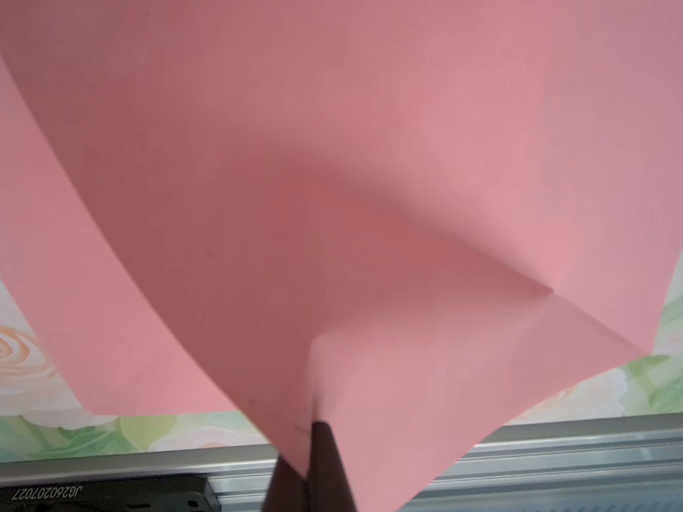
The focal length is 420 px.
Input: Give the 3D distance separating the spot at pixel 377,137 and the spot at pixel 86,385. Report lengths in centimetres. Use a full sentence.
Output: The real-world distance between the spot at pixel 377,137 and the spot at pixel 86,385 is approximately 18.2 cm.
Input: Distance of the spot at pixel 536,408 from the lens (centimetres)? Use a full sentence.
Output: From where the picture was taken, the spot at pixel 536,408 is about 24.5 cm away.
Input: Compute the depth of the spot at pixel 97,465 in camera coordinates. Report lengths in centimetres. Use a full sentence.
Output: The z-distance from the camera to the spot at pixel 97,465 is 25.6 cm.
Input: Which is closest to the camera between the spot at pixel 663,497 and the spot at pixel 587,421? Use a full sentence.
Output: For the spot at pixel 663,497 versus the spot at pixel 587,421, closer to the camera is the spot at pixel 587,421.
